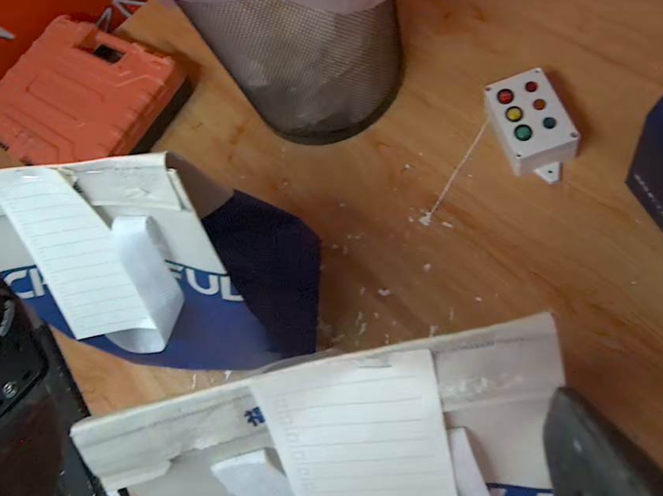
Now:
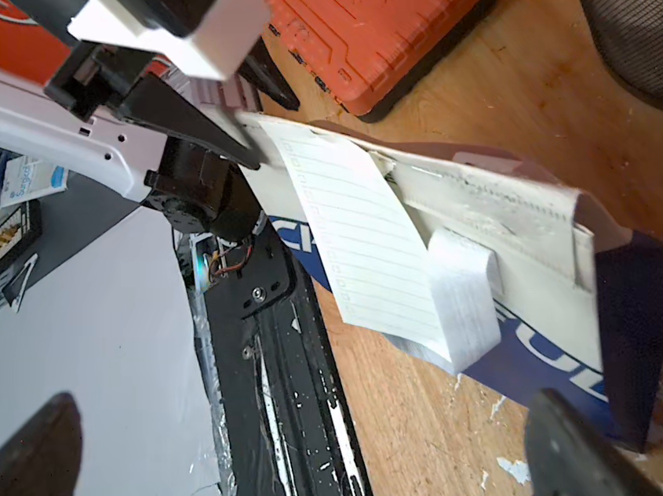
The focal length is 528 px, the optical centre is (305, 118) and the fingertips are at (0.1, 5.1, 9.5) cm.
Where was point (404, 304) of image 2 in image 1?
[116, 297]
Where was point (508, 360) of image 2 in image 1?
[197, 314]
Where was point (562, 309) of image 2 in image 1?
[191, 237]
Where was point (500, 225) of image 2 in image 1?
[141, 190]
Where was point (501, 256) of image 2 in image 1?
[153, 216]
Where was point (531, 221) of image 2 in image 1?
[152, 177]
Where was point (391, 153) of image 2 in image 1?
[76, 168]
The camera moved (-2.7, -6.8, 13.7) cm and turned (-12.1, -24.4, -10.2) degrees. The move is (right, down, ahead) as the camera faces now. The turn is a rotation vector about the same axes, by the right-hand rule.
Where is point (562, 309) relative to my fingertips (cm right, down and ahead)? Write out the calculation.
Match in image 1: (191, 237)
Lens distortion: small
With the camera's turn undone = (191, 237) rotated by (12.1, 24.4, 10.2) degrees = (410, 121)
Shift in y = 121 − 309 = -188 px
Pixels from centre = 121 − 118 = 3 px
Depth = (focal length × move down − pixels from centre × move ahead) / shift = (528 × (-6.8) − 3 × 13.7) / (-188) = (-3590.4 − 41.1) / (-188) = -3631.5 / (-188) = 19.3 cm
Right of the camera ≈ 9.4 cm
Down from the camera ≈ 6.5 cm
Offset = (right, down, depth) − fingertips = (9.4, 6.5, 19.3) − (0.1, 5.1, 9.5) = (9.3, 1.4, 9.8) cm
Between the fingers? no
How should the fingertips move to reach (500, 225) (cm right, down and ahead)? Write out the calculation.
Match in image 1: (141, 190)
Lens distortion: small
With the camera's turn undone = (141, 190) rotated by (12.1, 24.4, 10.2) degrees = (371, 67)
Shift in y = 67 − 225 = -158 px
Pixels from centre = 67 − 118 = -51 px
Depth = (focal length × move down − pixels from centre × move ahead) / shift = (528 × (-6.8) − (-51) × 13.7) / (-158) = (-3590.4 − (-698.7)) / (-158) = -2891.7 / (-158) = 18.3 cm
Right of the camera ≈ 6.8 cm
Down from the camera ≈ 3.5 cm
Offset = (right, down, depth) − fingertips = (6.8, 3.5, 18.3) − (0.1, 5.1, 9.5) = (6.7, -1.6, 8.8) cm
Between the fingers? no
